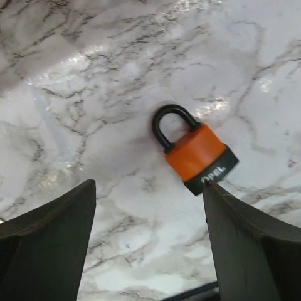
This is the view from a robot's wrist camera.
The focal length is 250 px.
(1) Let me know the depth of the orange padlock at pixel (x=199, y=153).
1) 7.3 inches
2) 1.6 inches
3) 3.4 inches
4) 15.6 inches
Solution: 1) 7.3 inches
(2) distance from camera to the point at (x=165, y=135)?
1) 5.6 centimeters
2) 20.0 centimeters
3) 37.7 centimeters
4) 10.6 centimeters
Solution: 2) 20.0 centimeters
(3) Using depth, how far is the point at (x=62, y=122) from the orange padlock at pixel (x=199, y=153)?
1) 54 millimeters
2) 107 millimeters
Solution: 2) 107 millimeters
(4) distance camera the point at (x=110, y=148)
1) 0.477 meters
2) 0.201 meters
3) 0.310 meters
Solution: 2) 0.201 meters
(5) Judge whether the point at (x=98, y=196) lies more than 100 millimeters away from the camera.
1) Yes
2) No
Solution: 1) Yes
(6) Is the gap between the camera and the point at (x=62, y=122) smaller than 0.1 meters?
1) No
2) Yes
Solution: 1) No
